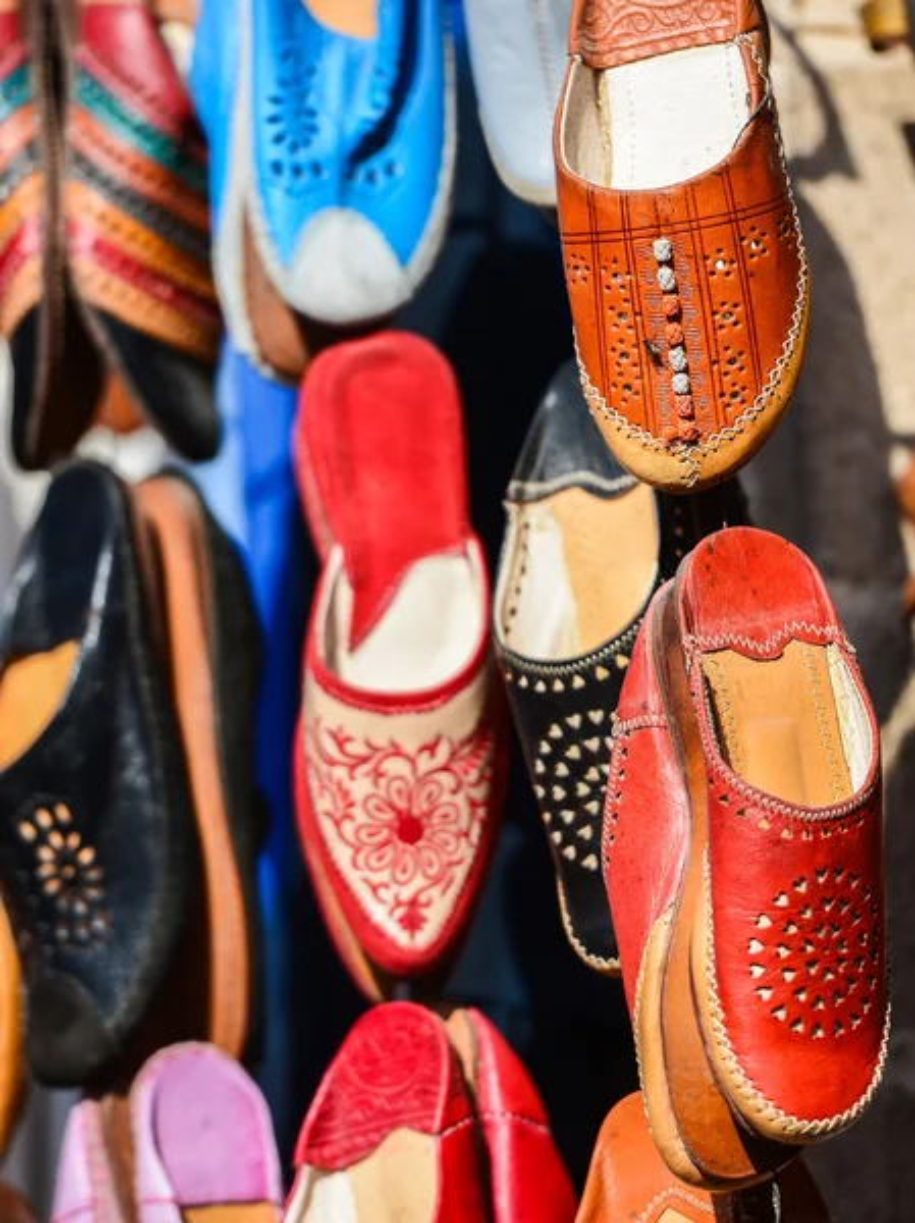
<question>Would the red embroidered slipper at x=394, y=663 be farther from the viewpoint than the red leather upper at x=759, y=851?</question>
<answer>Yes</answer>
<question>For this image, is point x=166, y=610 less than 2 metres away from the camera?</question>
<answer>Yes</answer>
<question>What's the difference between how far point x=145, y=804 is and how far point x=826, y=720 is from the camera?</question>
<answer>0.25 metres</answer>
